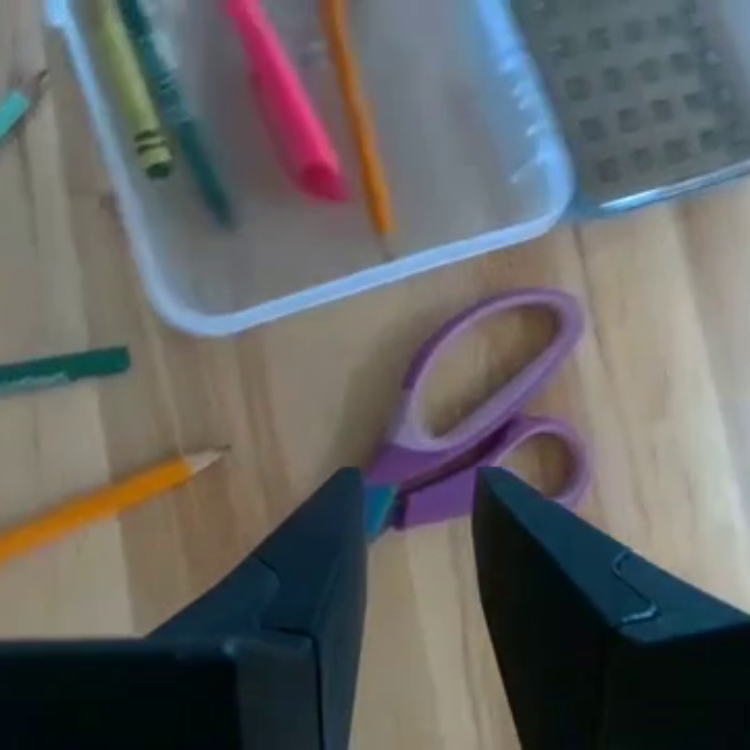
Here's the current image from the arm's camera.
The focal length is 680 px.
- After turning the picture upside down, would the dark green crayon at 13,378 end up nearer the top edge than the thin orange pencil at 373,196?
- Yes.
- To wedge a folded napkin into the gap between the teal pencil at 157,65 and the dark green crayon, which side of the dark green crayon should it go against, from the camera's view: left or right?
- Right.
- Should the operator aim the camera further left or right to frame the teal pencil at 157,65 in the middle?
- Left.
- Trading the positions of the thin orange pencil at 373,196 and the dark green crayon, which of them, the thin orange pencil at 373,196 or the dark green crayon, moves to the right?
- The dark green crayon.
